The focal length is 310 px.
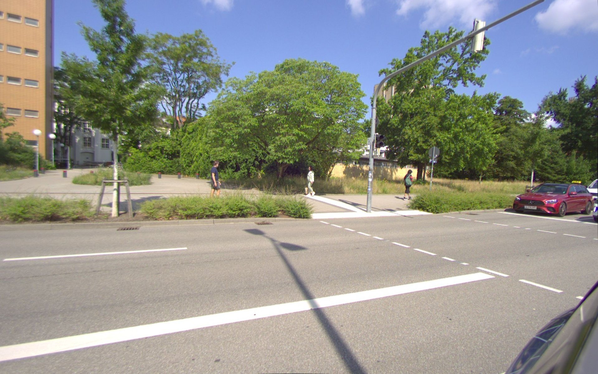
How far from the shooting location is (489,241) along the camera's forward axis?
7506 mm

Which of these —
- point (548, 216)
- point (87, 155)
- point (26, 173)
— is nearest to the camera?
point (548, 216)

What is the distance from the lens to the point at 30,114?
127 feet

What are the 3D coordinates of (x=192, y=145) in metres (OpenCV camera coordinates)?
(-10.15, -3.66, 30.65)

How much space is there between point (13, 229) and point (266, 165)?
66.9 feet

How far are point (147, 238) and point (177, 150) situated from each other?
113 ft

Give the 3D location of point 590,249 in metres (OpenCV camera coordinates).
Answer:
(6.69, 1.44, 7.00)

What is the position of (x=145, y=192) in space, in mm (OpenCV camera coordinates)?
(-7524, 419, 15545)

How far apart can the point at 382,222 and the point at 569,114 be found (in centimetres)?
5727

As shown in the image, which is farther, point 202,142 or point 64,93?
point 202,142

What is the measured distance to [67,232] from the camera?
291 inches

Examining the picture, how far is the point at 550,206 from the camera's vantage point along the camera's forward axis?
45.4 ft

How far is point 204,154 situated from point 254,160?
4440 mm

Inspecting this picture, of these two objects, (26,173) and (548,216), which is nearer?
(548,216)

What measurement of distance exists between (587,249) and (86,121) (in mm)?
12967

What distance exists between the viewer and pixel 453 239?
25.4 feet

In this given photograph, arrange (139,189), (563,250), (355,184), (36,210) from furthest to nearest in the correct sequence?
1. (355,184)
2. (139,189)
3. (36,210)
4. (563,250)

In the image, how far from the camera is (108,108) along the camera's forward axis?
8406 mm

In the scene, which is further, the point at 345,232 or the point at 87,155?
the point at 87,155

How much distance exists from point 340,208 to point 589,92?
56605mm

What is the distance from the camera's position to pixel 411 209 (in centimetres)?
1406

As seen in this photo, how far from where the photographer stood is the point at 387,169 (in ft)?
133

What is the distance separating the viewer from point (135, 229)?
8097 millimetres
